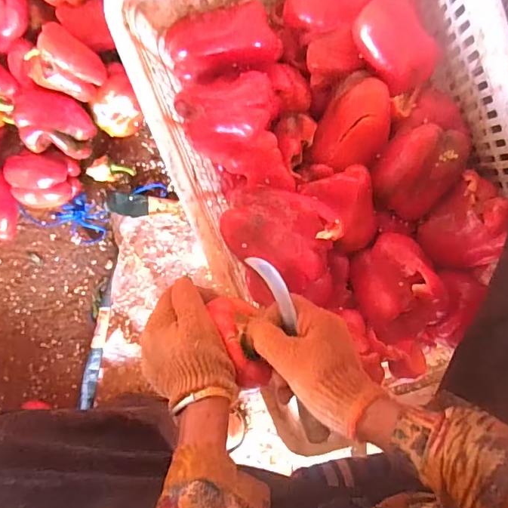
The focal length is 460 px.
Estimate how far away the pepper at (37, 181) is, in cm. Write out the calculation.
Edge pixels: (2, 172), (79, 172)
Physical size ~ 12.1 cm
Size in pixels = 79 - 2 = 77 px
Depth = focal length * physical size / size in pixels = 460 * 12.1 / 77 = 72.3 cm
